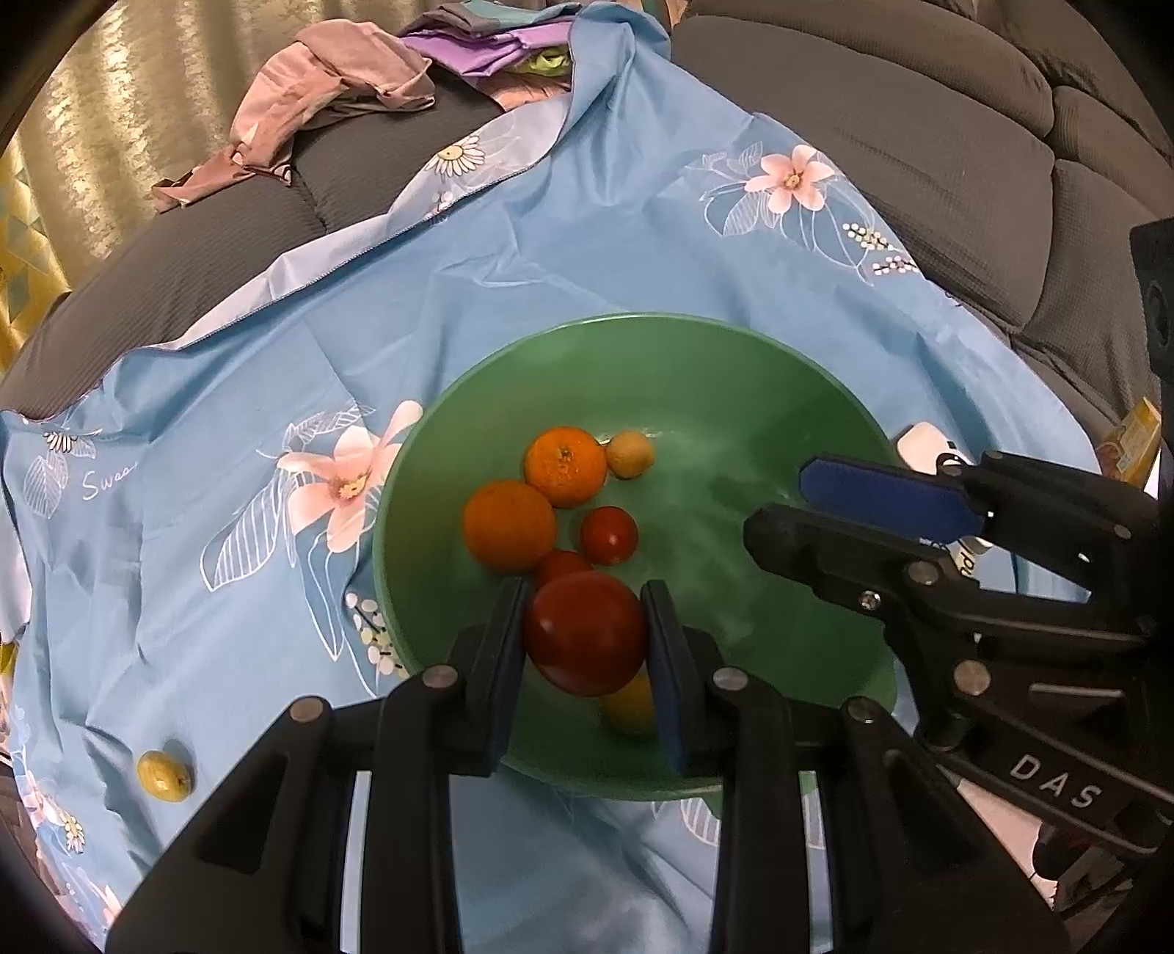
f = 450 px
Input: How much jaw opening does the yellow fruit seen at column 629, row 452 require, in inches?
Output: 1.0 in
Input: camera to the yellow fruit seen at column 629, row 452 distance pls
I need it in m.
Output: 0.238 m
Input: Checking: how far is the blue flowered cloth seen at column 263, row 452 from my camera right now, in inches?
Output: 11.0 in
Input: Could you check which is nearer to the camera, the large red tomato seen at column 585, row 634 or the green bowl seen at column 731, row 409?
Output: the large red tomato
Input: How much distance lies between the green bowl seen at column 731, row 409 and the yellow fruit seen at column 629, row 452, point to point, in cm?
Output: 6.0 cm
